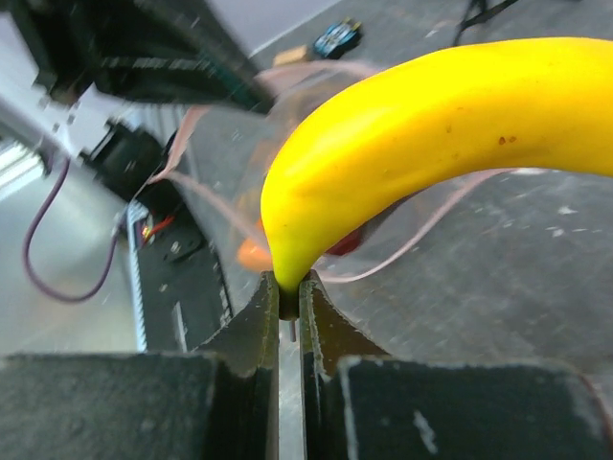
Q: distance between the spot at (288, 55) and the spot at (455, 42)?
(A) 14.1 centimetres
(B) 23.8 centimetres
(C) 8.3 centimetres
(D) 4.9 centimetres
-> B
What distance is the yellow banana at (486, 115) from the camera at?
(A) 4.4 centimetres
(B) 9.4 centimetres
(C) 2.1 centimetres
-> B
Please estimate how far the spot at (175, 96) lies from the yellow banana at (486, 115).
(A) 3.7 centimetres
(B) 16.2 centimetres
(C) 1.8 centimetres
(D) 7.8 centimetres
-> B
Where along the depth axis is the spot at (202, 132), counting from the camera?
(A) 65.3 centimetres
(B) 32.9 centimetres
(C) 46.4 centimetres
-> A
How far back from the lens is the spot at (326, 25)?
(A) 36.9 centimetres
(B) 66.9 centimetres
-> B
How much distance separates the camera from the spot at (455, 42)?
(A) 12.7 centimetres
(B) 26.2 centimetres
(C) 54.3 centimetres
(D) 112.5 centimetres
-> C
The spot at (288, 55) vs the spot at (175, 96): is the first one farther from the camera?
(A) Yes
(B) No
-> A
